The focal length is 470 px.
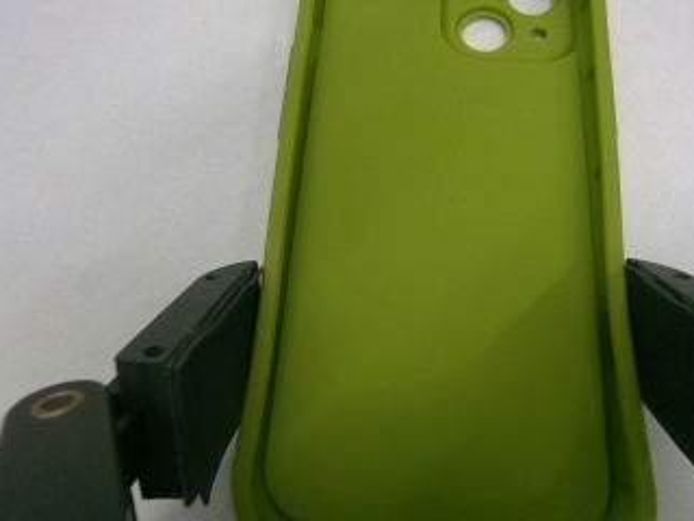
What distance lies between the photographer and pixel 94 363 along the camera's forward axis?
0.107 m

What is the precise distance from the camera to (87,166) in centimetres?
12.3

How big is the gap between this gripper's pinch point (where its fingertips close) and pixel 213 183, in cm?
5.9

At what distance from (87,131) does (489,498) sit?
0.126 m

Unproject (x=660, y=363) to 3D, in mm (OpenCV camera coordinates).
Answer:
(52, 17, 73)

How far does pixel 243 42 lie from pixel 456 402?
0.354 ft

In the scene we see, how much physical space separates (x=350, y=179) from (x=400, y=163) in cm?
1.1

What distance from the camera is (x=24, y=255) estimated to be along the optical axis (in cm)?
11.7

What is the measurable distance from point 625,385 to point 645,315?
0.012m

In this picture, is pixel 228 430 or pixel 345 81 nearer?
pixel 228 430

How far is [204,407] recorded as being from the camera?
2.69 inches

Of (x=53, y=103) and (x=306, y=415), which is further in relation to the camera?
(x=53, y=103)

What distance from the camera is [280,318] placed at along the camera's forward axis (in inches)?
3.51

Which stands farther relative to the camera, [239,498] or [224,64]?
[224,64]

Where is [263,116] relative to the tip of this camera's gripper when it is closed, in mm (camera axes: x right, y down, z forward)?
(-41, -43, 11)

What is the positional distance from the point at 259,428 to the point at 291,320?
2.0cm

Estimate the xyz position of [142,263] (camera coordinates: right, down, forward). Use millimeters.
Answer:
(-47, 1, 113)

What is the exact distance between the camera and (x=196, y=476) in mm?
66

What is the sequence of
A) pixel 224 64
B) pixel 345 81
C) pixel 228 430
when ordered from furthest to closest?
pixel 224 64, pixel 345 81, pixel 228 430

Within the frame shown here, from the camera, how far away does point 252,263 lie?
0.292ft

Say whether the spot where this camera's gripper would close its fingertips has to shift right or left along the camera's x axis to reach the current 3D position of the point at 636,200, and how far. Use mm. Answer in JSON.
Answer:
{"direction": "right", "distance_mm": 49}

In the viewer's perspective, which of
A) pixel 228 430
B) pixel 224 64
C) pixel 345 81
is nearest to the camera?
pixel 228 430

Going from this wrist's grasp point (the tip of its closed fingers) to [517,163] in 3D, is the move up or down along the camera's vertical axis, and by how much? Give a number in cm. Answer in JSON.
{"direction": "up", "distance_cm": 2.6}

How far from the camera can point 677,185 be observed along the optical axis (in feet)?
0.345

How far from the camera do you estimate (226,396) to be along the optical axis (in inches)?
2.98

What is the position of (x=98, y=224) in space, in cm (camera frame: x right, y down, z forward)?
(-5.9, -0.9, 11.7)
